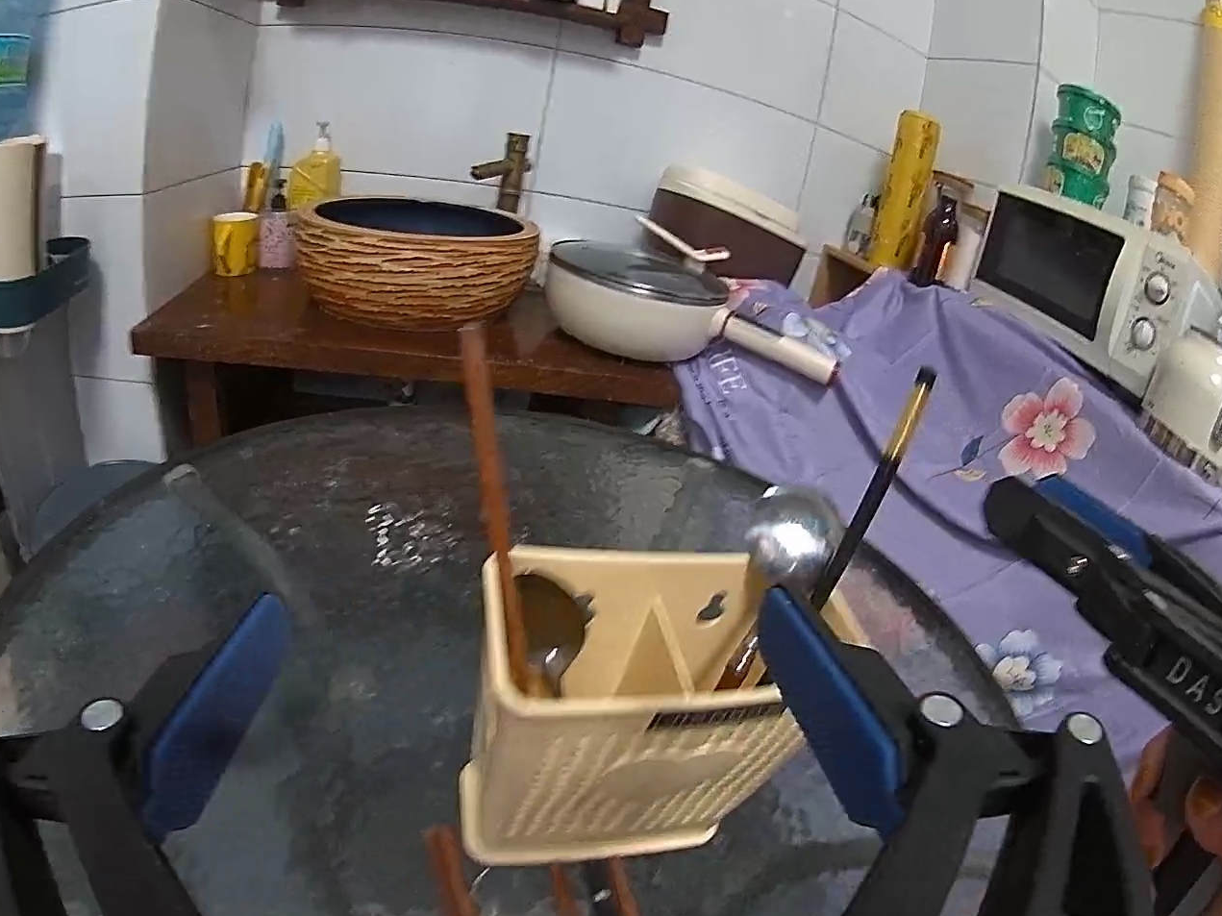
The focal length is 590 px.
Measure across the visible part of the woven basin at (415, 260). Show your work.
Physical size ≈ 34.5 cm
Edges: (294, 258), (531, 273)
Size in the image = √((531 − 294)² + (273 − 258)²) = 237 px
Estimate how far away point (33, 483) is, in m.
0.669
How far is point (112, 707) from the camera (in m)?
0.062
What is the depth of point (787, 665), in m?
0.093
